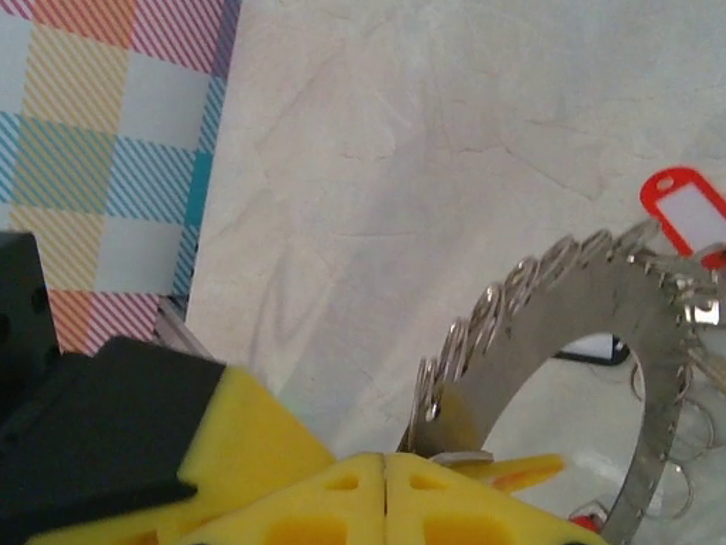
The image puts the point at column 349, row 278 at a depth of 36.9 cm.
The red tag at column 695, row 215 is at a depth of 19.9 cm.
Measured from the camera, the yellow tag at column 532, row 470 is 12.4 cm away.
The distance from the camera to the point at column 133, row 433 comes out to 10.3 cm.
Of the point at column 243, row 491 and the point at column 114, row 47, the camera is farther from the point at column 114, row 47.
